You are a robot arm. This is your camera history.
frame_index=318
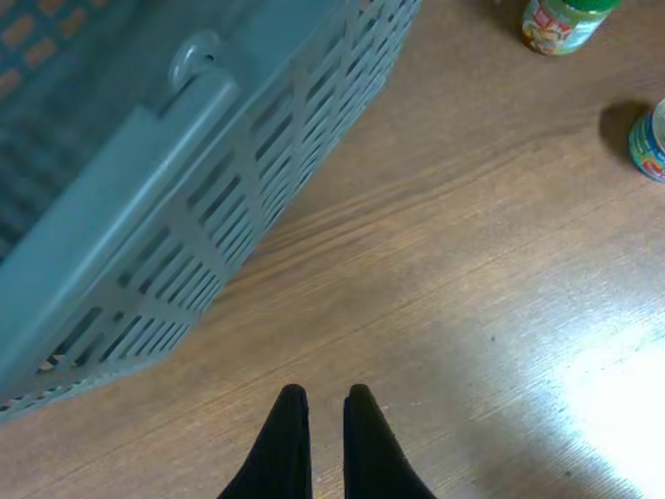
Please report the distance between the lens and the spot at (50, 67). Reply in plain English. Looks like 375 mm.
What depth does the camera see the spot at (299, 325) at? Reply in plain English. 366 mm.
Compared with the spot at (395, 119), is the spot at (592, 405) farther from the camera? no
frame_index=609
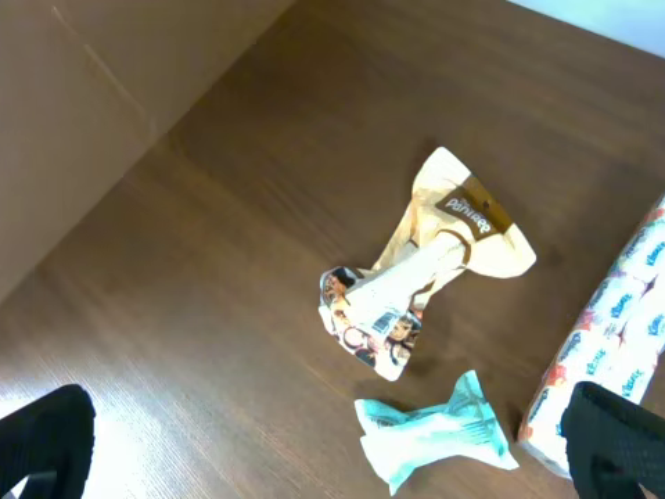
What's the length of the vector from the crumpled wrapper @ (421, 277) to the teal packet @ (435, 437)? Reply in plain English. Estimated: 143 mm.
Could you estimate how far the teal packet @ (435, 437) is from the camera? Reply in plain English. I'd estimate 362 mm.
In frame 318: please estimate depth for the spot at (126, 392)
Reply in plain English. Approximately 348 mm.
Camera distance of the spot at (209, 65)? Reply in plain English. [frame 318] About 103 mm from the camera.
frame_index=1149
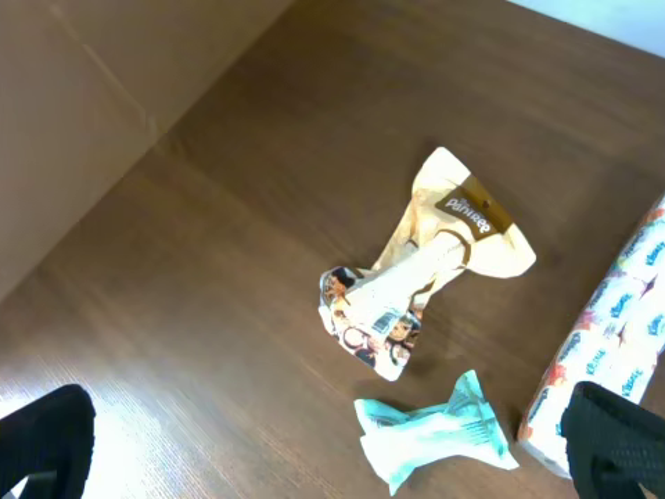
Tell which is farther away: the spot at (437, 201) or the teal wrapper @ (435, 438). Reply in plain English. The spot at (437, 201) is more distant.
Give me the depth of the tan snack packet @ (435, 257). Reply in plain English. The depth is 427 mm.
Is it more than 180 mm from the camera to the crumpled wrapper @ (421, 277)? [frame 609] yes
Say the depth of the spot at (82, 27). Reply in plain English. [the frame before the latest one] Maybe 455 mm.
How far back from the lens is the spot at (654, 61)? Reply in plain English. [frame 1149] Its depth is about 506 mm.
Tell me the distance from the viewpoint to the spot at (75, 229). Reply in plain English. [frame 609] The spot at (75, 229) sits about 573 mm away.
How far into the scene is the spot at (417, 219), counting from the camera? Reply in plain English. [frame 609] About 463 mm.
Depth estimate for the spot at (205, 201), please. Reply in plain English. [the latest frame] The depth is 550 mm.
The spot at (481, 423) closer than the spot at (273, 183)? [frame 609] yes
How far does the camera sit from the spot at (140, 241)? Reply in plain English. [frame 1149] Roughly 546 mm.
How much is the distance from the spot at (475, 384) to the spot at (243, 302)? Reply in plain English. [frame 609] Estimated: 250 mm.
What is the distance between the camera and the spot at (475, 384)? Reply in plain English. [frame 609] Estimated at 397 mm.
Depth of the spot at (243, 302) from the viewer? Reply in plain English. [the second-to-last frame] 488 mm from the camera.
